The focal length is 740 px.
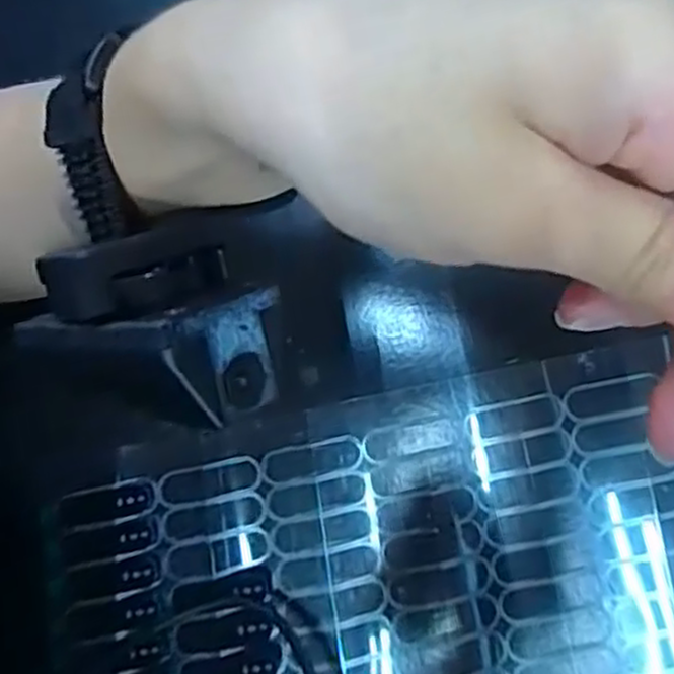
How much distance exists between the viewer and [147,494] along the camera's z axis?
32.2 cm

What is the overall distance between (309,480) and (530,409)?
9.1 centimetres

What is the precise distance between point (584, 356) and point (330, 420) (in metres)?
0.10

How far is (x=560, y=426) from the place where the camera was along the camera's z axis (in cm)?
29.8

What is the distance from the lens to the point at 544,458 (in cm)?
29.9

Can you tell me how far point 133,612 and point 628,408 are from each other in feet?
0.67

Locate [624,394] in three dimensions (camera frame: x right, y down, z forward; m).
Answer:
(0.116, 0.022, 0.293)

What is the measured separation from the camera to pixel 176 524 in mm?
321

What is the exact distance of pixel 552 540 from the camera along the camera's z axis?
0.977 feet

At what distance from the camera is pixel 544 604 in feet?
0.98

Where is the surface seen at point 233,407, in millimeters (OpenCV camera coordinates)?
(-20, 13, 167)

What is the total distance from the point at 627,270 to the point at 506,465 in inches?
7.83

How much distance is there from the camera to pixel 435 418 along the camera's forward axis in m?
0.31

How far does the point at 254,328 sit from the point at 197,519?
169mm

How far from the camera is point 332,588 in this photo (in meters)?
0.31

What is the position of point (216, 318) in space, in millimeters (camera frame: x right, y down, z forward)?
(-24, -5, 163)

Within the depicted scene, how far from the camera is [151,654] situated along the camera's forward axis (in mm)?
319

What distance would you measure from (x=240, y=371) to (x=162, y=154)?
0.160 feet
